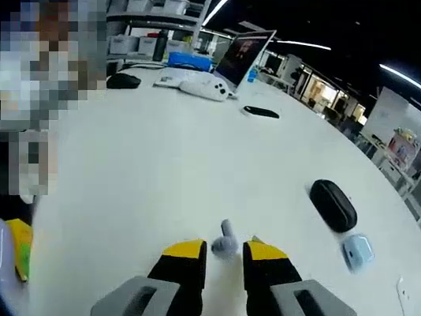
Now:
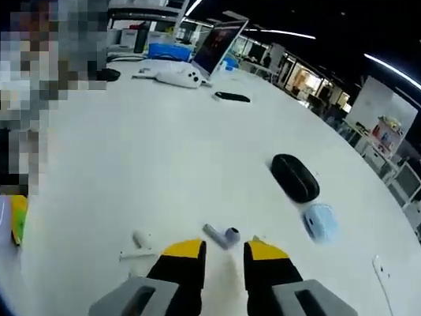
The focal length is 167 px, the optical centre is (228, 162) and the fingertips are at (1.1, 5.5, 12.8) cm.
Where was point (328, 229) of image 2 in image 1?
[365, 260]
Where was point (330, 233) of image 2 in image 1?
[366, 263]
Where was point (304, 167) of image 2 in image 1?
[343, 194]
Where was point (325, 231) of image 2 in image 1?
[363, 263]
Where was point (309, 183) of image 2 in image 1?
[348, 212]
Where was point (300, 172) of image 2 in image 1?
[341, 200]
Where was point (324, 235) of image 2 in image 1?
[361, 267]
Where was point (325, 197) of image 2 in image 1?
[358, 223]
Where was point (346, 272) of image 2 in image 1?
[375, 298]
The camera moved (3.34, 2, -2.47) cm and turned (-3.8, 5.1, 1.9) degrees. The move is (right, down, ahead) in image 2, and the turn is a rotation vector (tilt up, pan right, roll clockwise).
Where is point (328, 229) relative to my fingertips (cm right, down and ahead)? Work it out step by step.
Same point in image 1: (365, 260)
Lens distortion: too large to triangulate
Estimated depth ≈ 17.0 cm
Right of the camera ≈ 12.6 cm
Down from the camera ≈ 8.5 cm
From the fingertips = (right, down, depth) - fingertips = (12.6, 8.5, 17.0) - (1.1, 5.5, 12.8) = (11.5, 3.0, 4.2) cm
Is that point where the fingertips would close? no
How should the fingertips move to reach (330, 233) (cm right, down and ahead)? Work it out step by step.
Same point in image 1: (366, 263)
Lens distortion: too large to triangulate
Estimated depth ≈ 17.1 cm
Right of the camera ≈ 13.2 cm
Down from the camera ≈ 9.2 cm
From the fingertips = (right, down, depth) - fingertips = (13.2, 9.2, 17.1) - (1.1, 5.5, 12.8) = (12.1, 3.7, 4.3) cm
Is that point where the fingertips would close? no
